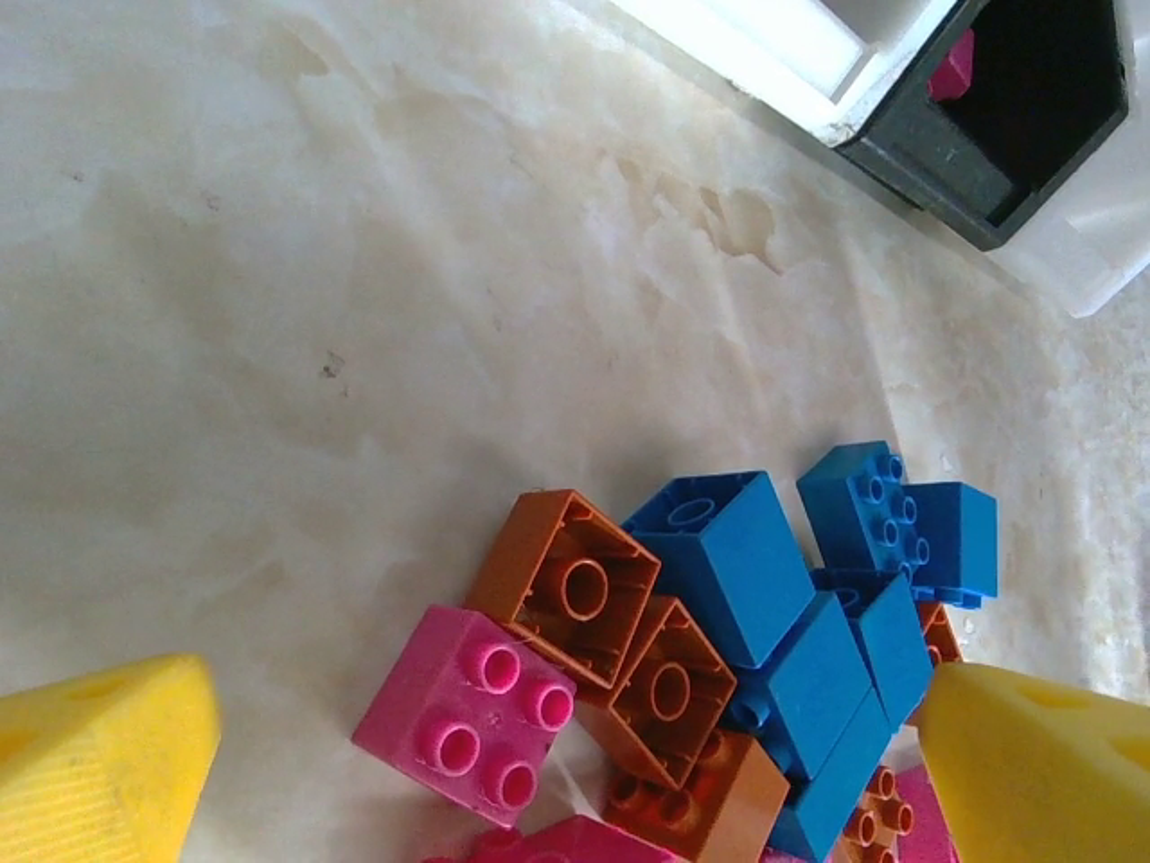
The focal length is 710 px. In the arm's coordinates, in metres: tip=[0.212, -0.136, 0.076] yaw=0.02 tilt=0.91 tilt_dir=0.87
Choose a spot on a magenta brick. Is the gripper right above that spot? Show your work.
Magenta brick: at (464, 718)
Spot straight below the gripper: (361, 649)
Offset right in the picture ≈ 0.013 m
Offset up in the picture ≈ -0.011 m
Picture right, in the arm's axes = (cos(yaw), sin(yaw)) = (cos(0.02), sin(0.02)) = (1.000, 0.020)
Picture up, in the arm's axes = (-sin(yaw), cos(yaw)) = (-0.020, 1.000)
Move = offset right × picture right + offset up × picture up = 0.013 × (1.000, 0.020) + (-0.011) × (-0.020, 1.000) = (0.013, -0.011) m
Goal = tip + move = (0.212, -0.136) + (0.013, -0.011) = (0.225, -0.147) m
Length of the move = √(0.013² + (-0.011)²) = 0.017 m
Lined up (within 0.02 m)? 0.017 < 0.02, so yes
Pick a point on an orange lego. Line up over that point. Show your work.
Orange lego: at (565, 579)
Spot straight below the gripper: (361, 649)
Offset right in the picture ≈ 0.034 m
Offset up in the picture ≈ 0.014 m
Picture right, in the arm's axes = (cos(yaw), sin(yaw)) = (cos(0.02), sin(0.02)) = (1.000, 0.020)
Picture up, in the arm's axes = (-sin(yaw), cos(yaw)) = (-0.020, 1.000)
Move = offset right × picture right + offset up × picture up = 0.034 × (1.000, 0.020) + 0.014 × (-0.020, 1.000) = (0.034, 0.015) m
Goal = tip + move = (0.212, -0.136) + (0.034, 0.015) = (0.246, -0.121) m
Length of the move = √(0.034² + 0.015²) = 0.037 m
Lined up to begin with (within 0.02 m)? 0.037 ≥ 0.02, so no
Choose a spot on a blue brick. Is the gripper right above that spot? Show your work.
Blue brick: at (721, 538)
Spot straight below the gripper: (361, 649)
Offset right in the picture ≈ 0.073 m
Offset up in the picture ≈ 0.024 m
Picture right, in the arm's axes = (cos(yaw), sin(yaw)) = (cos(0.02), sin(0.02)) = (1.000, 0.020)
Picture up, in the arm's axes = (-sin(yaw), cos(yaw)) = (-0.020, 1.000)
Move = offset right × picture right + offset up × picture up = 0.073 × (1.000, 0.020) + 0.024 × (-0.020, 1.000) = (0.073, 0.025) m
Goal = tip + move = (0.212, -0.136) + (0.073, 0.025) = (0.285, -0.111) m
Length of the move = √(0.073² + 0.025²) = 0.077 m
Lined up (within 0.02 m)? 0.077 ≥ 0.02, so no
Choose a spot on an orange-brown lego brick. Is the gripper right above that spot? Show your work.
Orange-brown lego brick: at (721, 818)
Spot straight below the gripper: (361, 649)
Offset right in the picture ≈ 0.072 m
Offset up in the picture ≈ -0.038 m
Picture right, in the arm's axes = (cos(yaw), sin(yaw)) = (cos(0.02), sin(0.02)) = (1.000, 0.020)
Picture up, in the arm's axes = (-sin(yaw), cos(yaw)) = (-0.020, 1.000)
Move = offset right × picture right + offset up × picture up = 0.072 × (1.000, 0.020) + (-0.038) × (-0.020, 1.000) = (0.073, -0.037) m
Goal = tip + move = (0.212, -0.136) + (0.073, -0.037) = (0.285, -0.173) m
Length of the move = √(0.073² + (-0.037)²) = 0.082 m
Lined up (within 0.02 m)? 0.082 ≥ 0.02, so no
